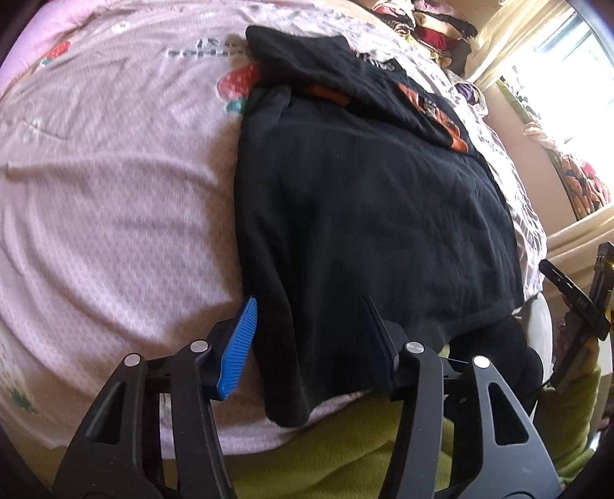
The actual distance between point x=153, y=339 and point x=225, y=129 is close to 15 cm.
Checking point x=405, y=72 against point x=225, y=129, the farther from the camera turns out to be point x=405, y=72.
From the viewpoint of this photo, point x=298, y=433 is 14 cm away.
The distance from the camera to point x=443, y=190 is 20 cm.
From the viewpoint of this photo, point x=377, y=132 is 21 cm away.
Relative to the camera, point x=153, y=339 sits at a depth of 10 cm.
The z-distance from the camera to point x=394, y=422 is 12 cm.
